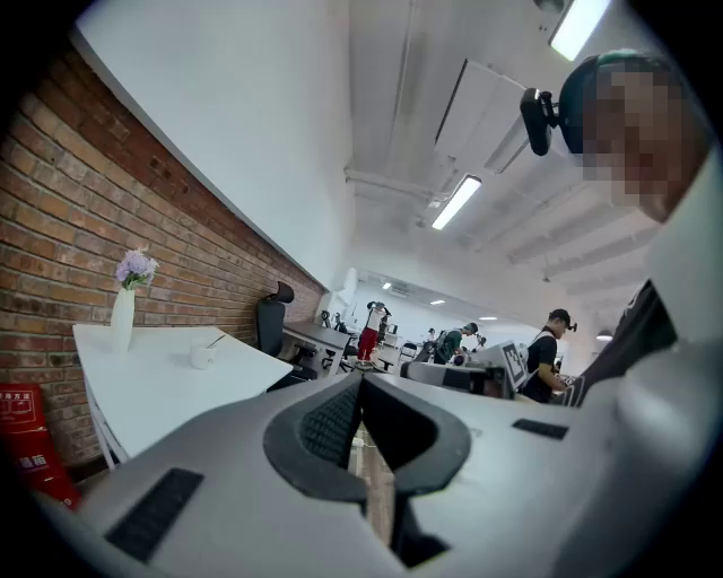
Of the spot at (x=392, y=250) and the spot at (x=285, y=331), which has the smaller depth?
The spot at (x=285, y=331).

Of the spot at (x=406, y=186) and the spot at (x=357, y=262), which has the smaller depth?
The spot at (x=406, y=186).

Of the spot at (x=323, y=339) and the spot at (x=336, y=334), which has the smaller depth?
The spot at (x=323, y=339).

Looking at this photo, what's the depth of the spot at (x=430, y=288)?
371 cm.

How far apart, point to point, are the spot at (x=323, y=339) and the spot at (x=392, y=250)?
254 cm.

